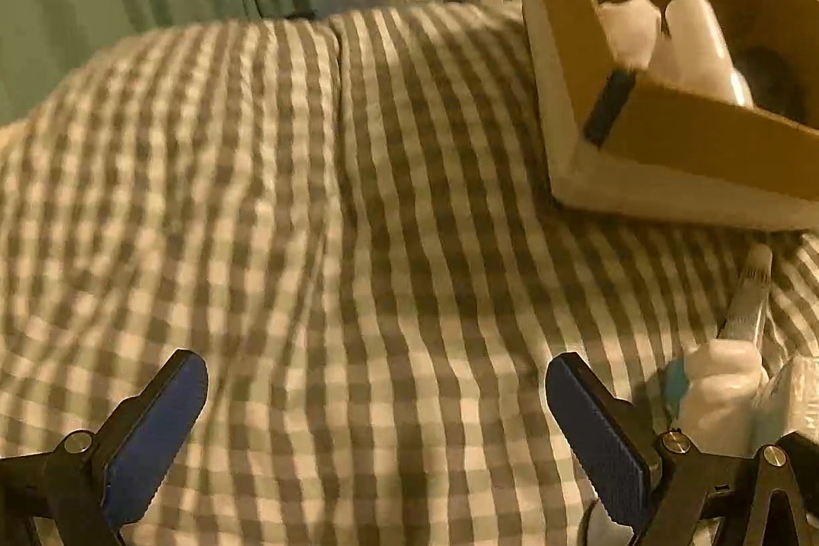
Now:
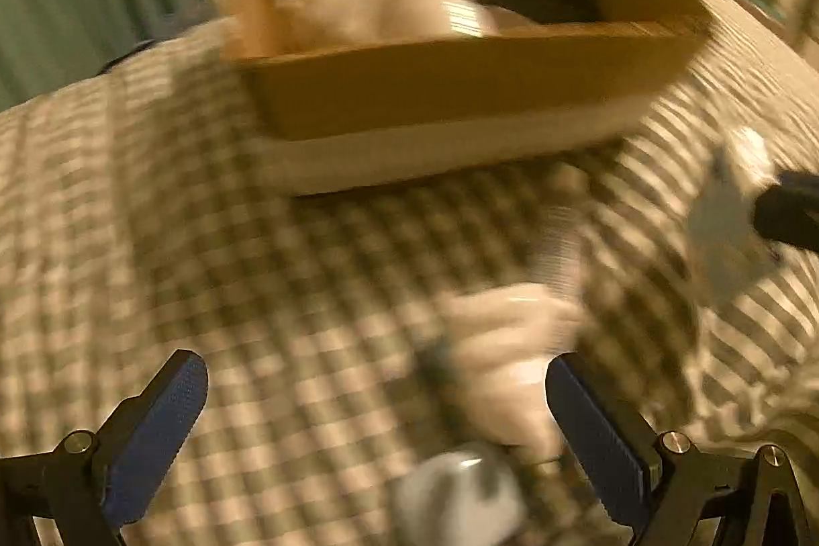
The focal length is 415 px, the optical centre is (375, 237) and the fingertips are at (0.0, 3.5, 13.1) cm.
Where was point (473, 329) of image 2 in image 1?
[714, 371]
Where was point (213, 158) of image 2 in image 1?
[466, 141]
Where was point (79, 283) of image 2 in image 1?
[291, 224]
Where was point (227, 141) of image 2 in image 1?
[483, 129]
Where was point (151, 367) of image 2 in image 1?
[362, 339]
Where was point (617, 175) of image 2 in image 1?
[794, 265]
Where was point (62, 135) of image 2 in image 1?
[281, 65]
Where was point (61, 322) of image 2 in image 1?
[262, 261]
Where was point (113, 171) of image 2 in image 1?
[334, 121]
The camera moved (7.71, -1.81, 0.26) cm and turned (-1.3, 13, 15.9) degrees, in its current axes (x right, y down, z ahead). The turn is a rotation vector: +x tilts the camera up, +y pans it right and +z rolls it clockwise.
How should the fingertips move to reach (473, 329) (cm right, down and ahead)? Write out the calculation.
In image 1: (714, 371)
Lens distortion: too large to triangulate
Depth by eye ≈ 14.4 cm
Right of the camera = (x - centre x) × depth / focal length = (473 - 375) × 14.4 / 415 = 3.4 cm
Down from the camera = (y - centre y) × depth / focal length = (329 - 237) × 14.4 / 415 = 3.2 cm
Offset = (right, down, depth) - fingertips = (3.4, 3.2, 14.4) - (0.0, 3.5, 13.1) = (3.4, -0.3, 1.3) cm
Would the fingertips close on that exact spot? maybe
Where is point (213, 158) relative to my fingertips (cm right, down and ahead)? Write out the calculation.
In image 1: (466, 141)
Lens distortion: too large to triangulate
Depth by eye ≈ 22.4 cm
Right of the camera ≈ -9.4 cm
Down from the camera ≈ -4.6 cm
Offset = (right, down, depth) - fingertips = (-9.4, -4.6, 22.4) - (0.0, 3.5, 13.1) = (-9.4, -8.1, 9.3) cm
Would the fingertips close on that exact spot? no
